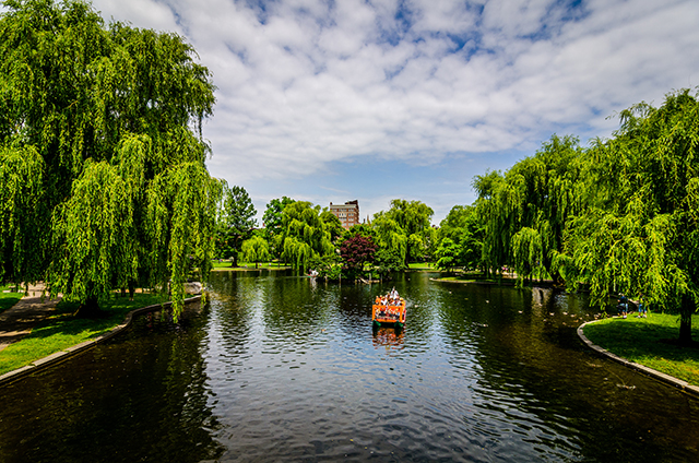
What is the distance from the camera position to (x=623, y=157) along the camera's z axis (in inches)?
604

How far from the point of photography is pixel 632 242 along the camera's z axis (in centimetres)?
1312

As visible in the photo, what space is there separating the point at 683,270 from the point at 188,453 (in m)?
17.7

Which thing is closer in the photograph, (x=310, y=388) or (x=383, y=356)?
(x=310, y=388)

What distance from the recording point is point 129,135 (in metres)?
16.5

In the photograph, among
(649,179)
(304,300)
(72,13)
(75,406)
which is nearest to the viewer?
(75,406)

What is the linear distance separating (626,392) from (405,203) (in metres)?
66.7

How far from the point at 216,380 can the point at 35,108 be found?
1470 centimetres

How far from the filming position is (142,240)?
55.7 ft

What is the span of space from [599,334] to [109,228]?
24621mm

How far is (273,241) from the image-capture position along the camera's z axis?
2906 inches

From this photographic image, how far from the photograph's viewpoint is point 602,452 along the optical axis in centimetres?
820

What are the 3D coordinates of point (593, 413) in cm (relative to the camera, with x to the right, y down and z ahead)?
(721, 537, 1003)

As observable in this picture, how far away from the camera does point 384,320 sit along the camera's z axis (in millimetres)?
20781

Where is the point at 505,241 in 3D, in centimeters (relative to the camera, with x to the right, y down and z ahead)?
(1740, 116, 3797)

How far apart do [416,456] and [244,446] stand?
167 inches

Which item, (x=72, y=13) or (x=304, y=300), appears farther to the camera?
(x=304, y=300)

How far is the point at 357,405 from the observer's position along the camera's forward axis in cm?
1071

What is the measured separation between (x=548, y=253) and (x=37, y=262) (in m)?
39.3

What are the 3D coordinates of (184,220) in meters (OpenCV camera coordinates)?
(-7.90, -0.55, 16.22)

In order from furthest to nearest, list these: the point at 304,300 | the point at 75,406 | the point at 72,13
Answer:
the point at 304,300 > the point at 72,13 > the point at 75,406

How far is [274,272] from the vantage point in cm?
6556

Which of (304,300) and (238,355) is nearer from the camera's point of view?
(238,355)
